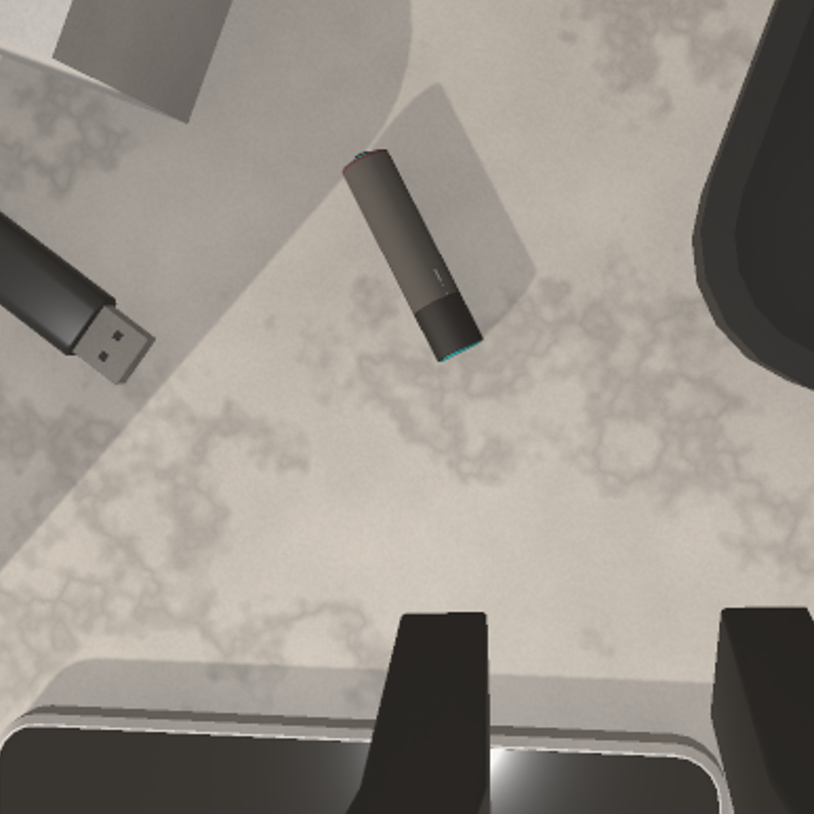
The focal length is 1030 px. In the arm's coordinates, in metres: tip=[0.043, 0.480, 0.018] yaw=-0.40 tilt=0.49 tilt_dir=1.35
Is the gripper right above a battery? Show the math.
Battery: at (411, 253)
Where the gripper would land: (600, 497)
Gap right in the image ≈ -0.036 m
Gap up in the image ≈ 0.051 m
Image right, in the arm's axes = (cos(yaw), sin(yaw)) = (cos(-0.40), sin(-0.40)) = (0.921, -0.389)
Image up, in the arm's axes = (-sin(yaw), cos(yaw)) = (0.389, 0.921)
Move = gap right * image right + gap up * image up = -0.036 * (0.921, -0.389) + 0.051 * (0.389, 0.921) = (-0.013, 0.061) m
New position = tip + move = (0.043, 0.480) + (-0.013, 0.061) = (0.030, 0.541) m
Length of the move = sqrt((-0.013)^2 + 0.061^2) = 0.062 m
Lined up (within 0.02 m)? 0.062 >= 0.02, so no
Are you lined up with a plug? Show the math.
Plug: at (34, 285)
Where the gripper would land: (600, 497)
Gap right in the image ≈ -0.116 m
Gap up in the image ≈ 0.046 m
Image right, in the arm's axes = (cos(yaw), sin(yaw)) = (cos(-0.40), sin(-0.40)) = (0.921, -0.389)
Image up, in the arm's axes = (-sin(yaw), cos(yaw)) = (0.389, 0.921)
Move = gap right * image right + gap up * image up = -0.116 * (0.921, -0.389) + 0.046 * (0.389, 0.921) = (-0.089, 0.087) m
New position = tip + move = (0.043, 0.480) + (-0.089, 0.087) = (-0.046, 0.567) m
Length of the move = sqrt((-0.089)^2 + 0.087^2) = 0.124 m
Lined up (within 0.02 m)? 0.124 >= 0.02, so no
